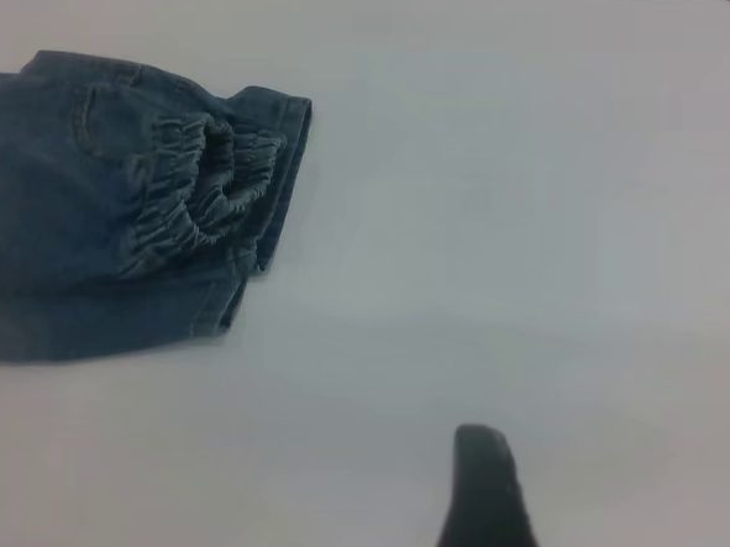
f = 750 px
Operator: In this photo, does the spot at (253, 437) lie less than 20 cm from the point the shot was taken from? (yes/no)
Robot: no
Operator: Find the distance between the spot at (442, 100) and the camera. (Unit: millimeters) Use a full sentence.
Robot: Along the camera's viewing axis, the spot at (442, 100) is 648 mm out.
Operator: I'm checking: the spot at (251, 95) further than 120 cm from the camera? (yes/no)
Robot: no
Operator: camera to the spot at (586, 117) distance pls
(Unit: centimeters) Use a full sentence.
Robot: The spot at (586, 117) sits 63.3 cm from the camera.
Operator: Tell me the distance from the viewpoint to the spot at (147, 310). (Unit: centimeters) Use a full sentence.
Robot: Seen from the camera, the spot at (147, 310) lies at a depth of 51.8 cm.
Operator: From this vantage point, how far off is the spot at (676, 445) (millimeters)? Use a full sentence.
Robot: Looking through the camera, the spot at (676, 445) is about 464 mm away.
